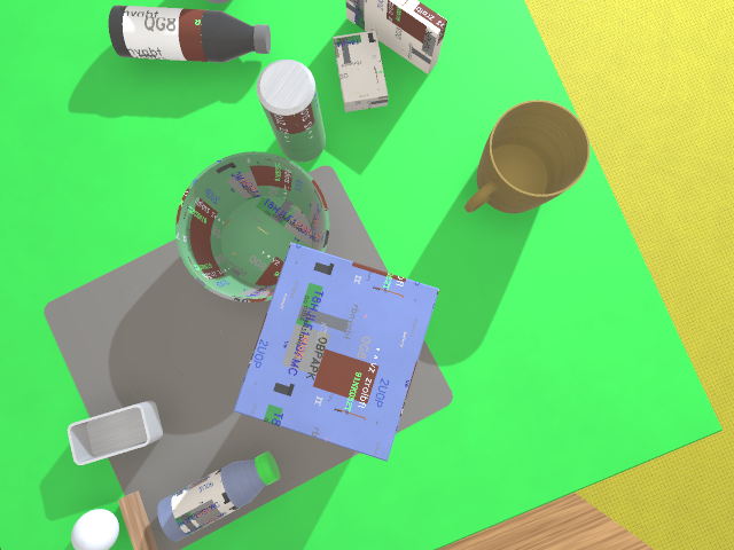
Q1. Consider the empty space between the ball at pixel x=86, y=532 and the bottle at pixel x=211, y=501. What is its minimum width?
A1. 0.049 metres

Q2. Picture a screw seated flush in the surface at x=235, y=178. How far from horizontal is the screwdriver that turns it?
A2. 16°

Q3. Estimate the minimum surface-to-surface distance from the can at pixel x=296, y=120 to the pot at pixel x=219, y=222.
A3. 0.021 metres

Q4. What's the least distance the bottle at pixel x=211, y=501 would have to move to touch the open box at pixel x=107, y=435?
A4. 0.055 metres

